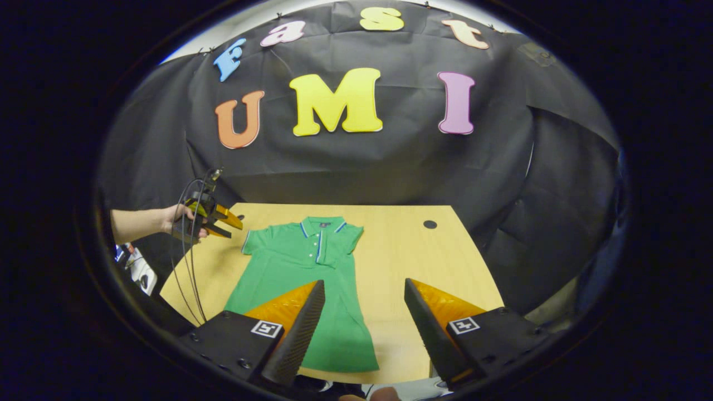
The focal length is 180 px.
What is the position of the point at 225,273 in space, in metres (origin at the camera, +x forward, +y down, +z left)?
(0.416, 0.246, 0.425)

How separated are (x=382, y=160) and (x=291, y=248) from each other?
48.9 cm

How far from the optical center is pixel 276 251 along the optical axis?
53.2cm

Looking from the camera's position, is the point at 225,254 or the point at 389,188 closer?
the point at 225,254

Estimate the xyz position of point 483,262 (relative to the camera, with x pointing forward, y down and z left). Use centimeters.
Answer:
(42.7, 20.0, -38.8)

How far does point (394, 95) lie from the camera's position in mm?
515

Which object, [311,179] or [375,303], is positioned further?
[311,179]

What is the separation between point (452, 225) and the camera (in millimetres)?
621

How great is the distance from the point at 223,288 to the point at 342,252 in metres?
0.41

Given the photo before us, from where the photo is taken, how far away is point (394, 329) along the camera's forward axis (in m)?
0.29

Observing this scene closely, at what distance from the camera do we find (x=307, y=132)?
2.044ft

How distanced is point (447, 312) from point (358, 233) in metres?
0.52

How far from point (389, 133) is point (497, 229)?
2.589 feet

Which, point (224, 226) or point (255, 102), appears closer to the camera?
point (255, 102)

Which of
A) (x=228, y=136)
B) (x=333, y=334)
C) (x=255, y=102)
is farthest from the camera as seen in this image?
(x=228, y=136)

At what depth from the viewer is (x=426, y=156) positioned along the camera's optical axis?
633 millimetres

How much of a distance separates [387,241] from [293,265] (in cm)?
31.0

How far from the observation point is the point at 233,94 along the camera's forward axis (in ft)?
1.61

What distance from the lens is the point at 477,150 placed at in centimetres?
57.4

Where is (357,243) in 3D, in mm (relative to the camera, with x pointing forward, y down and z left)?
(573, 139, 0)

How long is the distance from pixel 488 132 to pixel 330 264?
0.80 meters

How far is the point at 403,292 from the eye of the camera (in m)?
0.39

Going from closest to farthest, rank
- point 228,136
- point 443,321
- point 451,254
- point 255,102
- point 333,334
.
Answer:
point 443,321 < point 333,334 < point 451,254 < point 255,102 < point 228,136
